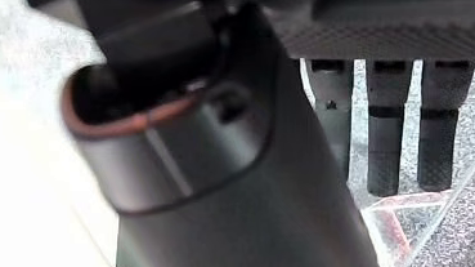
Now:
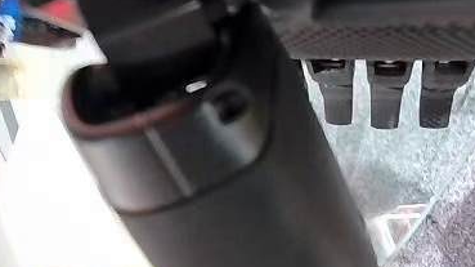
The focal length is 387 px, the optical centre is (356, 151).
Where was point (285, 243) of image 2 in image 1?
on the gripper
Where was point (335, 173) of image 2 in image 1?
on the gripper
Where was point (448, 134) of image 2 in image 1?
hidden
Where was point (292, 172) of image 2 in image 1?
on the gripper
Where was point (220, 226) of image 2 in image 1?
on the gripper
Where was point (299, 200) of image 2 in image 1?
on the gripper
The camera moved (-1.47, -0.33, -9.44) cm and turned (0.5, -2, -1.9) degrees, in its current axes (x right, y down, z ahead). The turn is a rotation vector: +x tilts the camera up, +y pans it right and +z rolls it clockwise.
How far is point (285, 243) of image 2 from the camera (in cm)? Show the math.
Same point in image 1: it moves with the camera, so can't triangulate
Depth by eye ~ 7.0 cm
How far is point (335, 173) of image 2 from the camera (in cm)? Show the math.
Same point in image 1: it moves with the camera, so can't triangulate
Depth by eye ~ 7.7 cm
